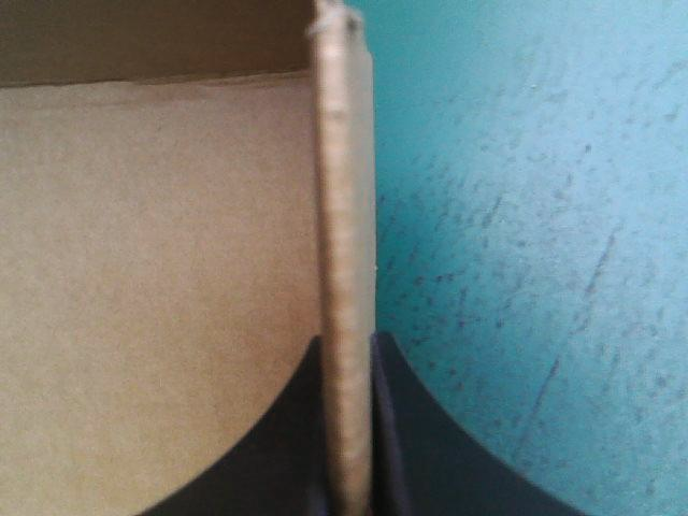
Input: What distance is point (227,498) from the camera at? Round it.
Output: 6 cm
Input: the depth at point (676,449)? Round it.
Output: 20 cm
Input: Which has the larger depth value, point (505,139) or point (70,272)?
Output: point (505,139)
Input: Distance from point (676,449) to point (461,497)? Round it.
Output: 18 cm
